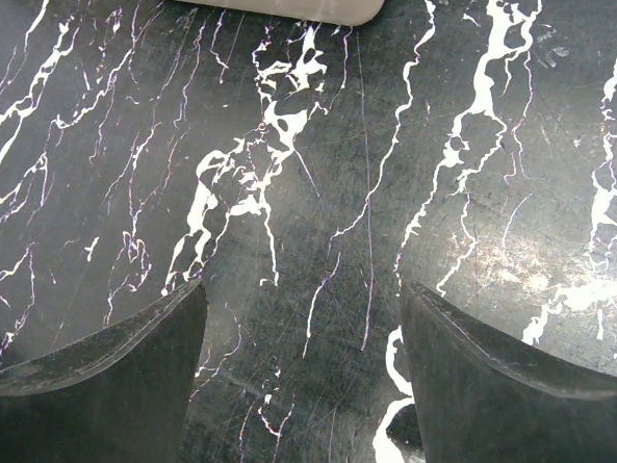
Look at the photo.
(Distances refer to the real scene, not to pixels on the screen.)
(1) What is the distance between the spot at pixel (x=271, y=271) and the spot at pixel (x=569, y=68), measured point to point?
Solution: about 169 millimetres
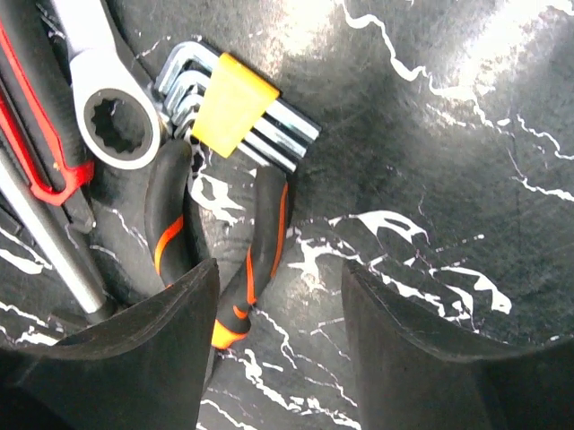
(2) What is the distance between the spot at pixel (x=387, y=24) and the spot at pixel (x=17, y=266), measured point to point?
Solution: about 219 millimetres
